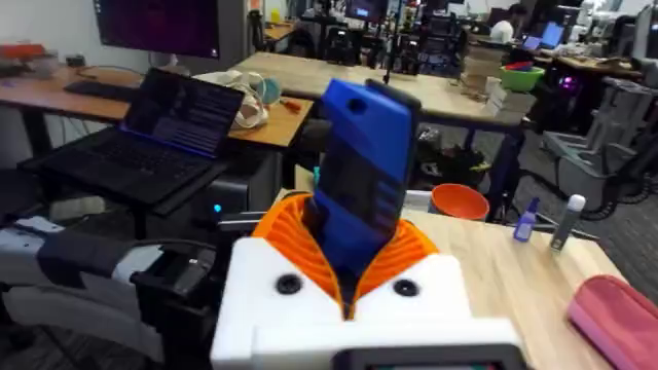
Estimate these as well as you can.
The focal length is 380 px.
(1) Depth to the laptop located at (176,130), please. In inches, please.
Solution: The z-distance from the camera to the laptop located at (176,130) is 39.3in.
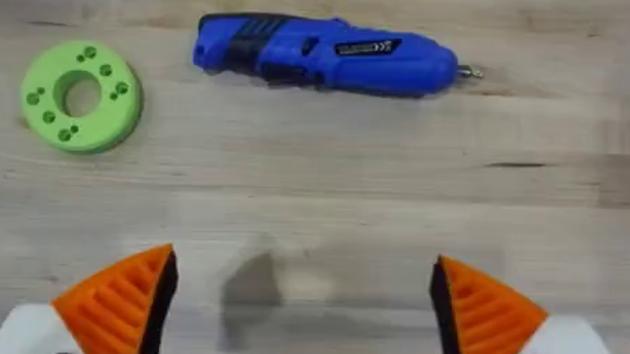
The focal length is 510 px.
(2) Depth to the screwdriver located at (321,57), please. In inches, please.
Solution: The z-distance from the camera to the screwdriver located at (321,57) is 15.1in.
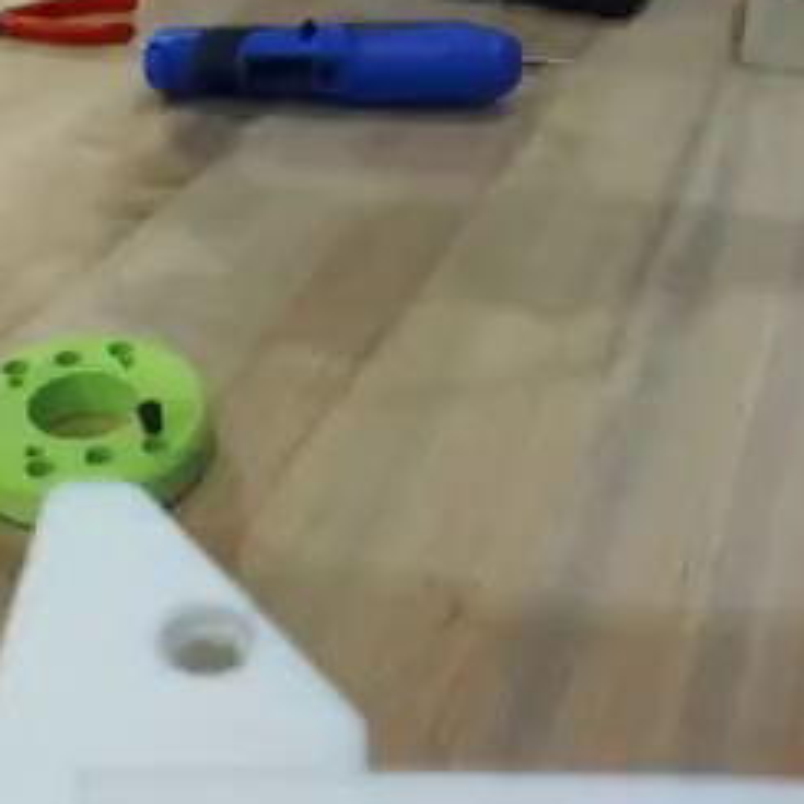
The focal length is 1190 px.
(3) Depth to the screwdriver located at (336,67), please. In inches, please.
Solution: The z-distance from the camera to the screwdriver located at (336,67) is 25.2in.
